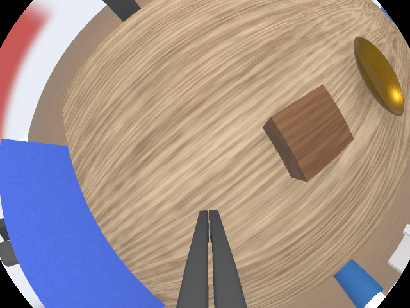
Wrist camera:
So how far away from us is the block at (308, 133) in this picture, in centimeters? About 9.1 cm from the camera.
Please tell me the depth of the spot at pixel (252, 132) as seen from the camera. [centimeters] Around 13.4 cm.
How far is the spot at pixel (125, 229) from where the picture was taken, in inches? Close to 6.3 in.
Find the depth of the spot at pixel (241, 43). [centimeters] Estimated at 14.0 cm.
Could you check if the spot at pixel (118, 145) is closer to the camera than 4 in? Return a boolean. False
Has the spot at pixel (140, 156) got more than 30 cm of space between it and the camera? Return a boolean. False
